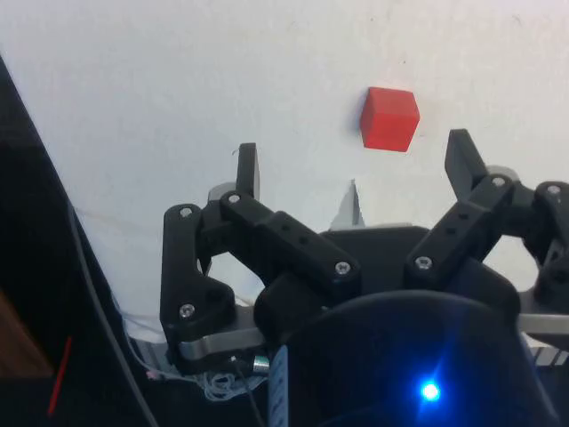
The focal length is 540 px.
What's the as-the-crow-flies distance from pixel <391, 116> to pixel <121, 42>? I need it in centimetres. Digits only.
29.0
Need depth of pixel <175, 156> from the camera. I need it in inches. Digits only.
26.3
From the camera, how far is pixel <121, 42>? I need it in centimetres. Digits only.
56.0
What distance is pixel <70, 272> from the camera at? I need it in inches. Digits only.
49.2
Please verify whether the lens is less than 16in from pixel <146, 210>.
no
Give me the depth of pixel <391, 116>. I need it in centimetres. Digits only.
56.9
